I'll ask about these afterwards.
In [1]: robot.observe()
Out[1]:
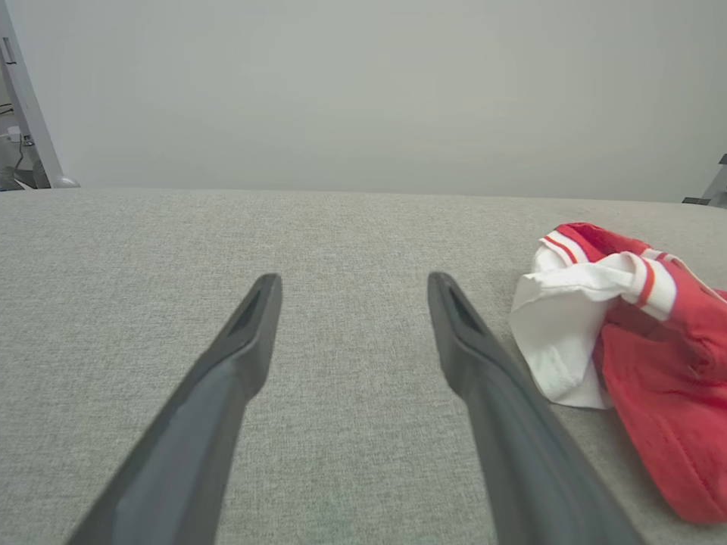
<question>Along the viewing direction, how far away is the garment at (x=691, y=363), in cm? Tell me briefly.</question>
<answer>The camera is 17.2 cm from the garment at (x=691, y=363).</answer>
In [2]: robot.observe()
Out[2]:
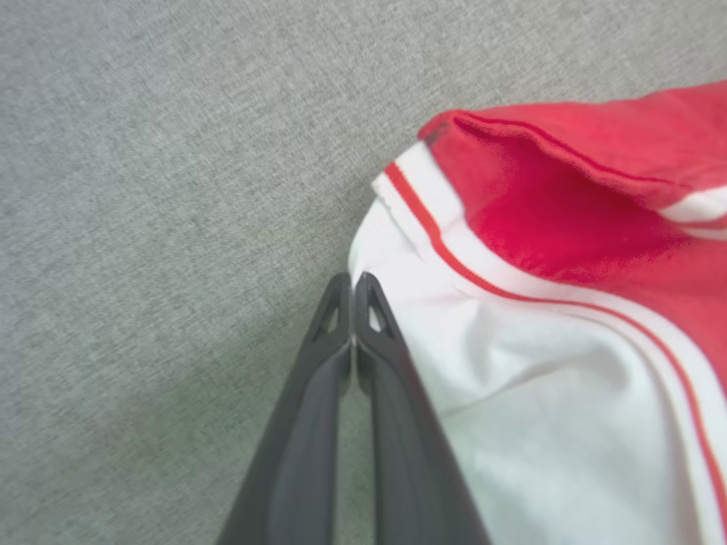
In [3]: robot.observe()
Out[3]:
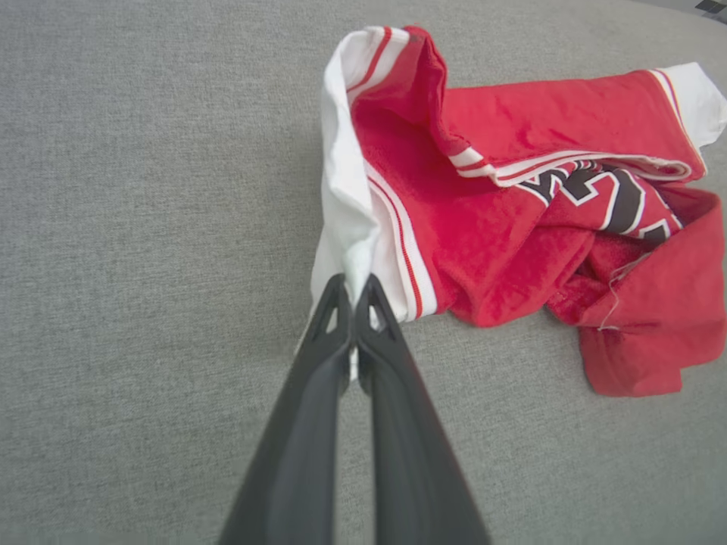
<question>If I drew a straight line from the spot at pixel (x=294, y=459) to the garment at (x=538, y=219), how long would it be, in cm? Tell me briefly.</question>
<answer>That's roughly 19.4 cm.</answer>
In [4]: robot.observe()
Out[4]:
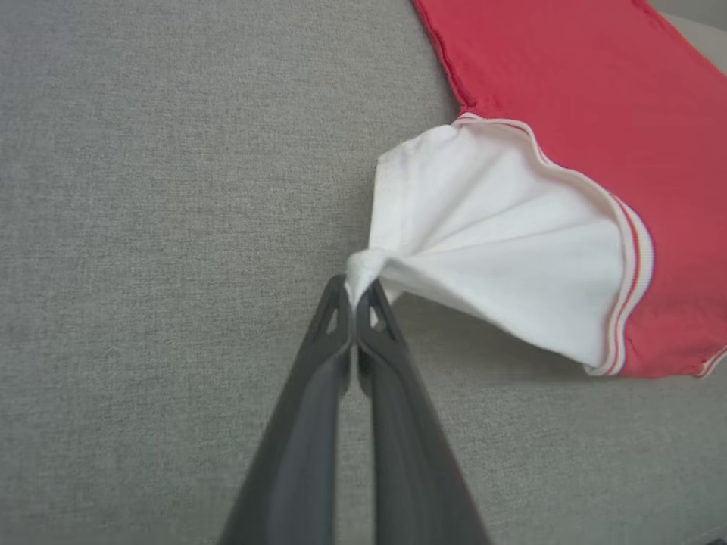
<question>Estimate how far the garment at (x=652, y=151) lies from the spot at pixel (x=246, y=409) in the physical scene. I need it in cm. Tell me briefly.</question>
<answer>approx 33.2 cm</answer>
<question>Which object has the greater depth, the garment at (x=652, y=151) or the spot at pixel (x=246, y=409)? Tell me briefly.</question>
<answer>My answer is the garment at (x=652, y=151).</answer>
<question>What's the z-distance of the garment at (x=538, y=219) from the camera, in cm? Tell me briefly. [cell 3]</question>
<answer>The camera is 20.8 cm from the garment at (x=538, y=219).</answer>
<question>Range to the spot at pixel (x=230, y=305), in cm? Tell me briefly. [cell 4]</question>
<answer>Roughly 16.1 cm.</answer>
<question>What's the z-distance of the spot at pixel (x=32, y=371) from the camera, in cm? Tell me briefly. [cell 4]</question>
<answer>13.3 cm.</answer>
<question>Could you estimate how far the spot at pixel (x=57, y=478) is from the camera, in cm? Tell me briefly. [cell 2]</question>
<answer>Approximately 10.4 cm.</answer>
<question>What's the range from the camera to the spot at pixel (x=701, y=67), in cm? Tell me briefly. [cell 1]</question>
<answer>56.7 cm.</answer>
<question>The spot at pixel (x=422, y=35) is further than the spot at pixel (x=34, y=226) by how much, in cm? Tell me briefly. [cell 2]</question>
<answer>The spot at pixel (x=422, y=35) sits 2.2 cm further back.</answer>
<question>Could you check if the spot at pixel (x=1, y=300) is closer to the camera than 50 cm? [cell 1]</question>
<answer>Yes</answer>
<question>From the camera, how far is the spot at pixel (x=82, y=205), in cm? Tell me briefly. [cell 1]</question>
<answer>Approximately 31.9 cm.</answer>
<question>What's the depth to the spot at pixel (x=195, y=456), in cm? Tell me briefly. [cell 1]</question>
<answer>Around 6.0 cm.</answer>
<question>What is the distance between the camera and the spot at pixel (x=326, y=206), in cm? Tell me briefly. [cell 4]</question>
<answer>The camera is 18.7 cm from the spot at pixel (x=326, y=206).</answer>
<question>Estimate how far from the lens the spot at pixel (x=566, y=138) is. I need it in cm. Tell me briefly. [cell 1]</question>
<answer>62.6 cm.</answer>
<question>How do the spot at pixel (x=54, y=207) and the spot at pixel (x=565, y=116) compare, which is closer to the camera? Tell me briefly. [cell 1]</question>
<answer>The spot at pixel (x=54, y=207) sits closer.</answer>
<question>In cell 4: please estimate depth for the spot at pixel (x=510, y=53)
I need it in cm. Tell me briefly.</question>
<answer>The camera is 27.5 cm from the spot at pixel (x=510, y=53).</answer>
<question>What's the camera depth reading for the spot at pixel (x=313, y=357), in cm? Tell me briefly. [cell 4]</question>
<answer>Depth: 7.6 cm.</answer>
